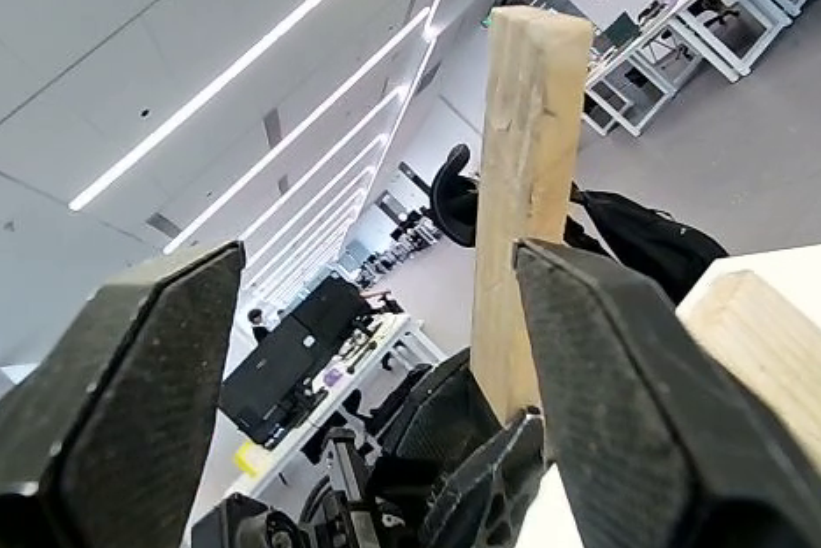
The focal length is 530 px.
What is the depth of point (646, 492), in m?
0.06
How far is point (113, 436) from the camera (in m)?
0.06
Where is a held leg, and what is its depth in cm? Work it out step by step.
Location: (527, 192)
Endpoints: (489, 404), (544, 11)
Span in the image = √((544 - 489)² + (404 - 11)²) = 397 px
Real span ≈ 9.9 cm
Depth = focal length × real span / span in the image = 530 × 9.9 / 397 = 13.2 cm
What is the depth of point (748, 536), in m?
0.05
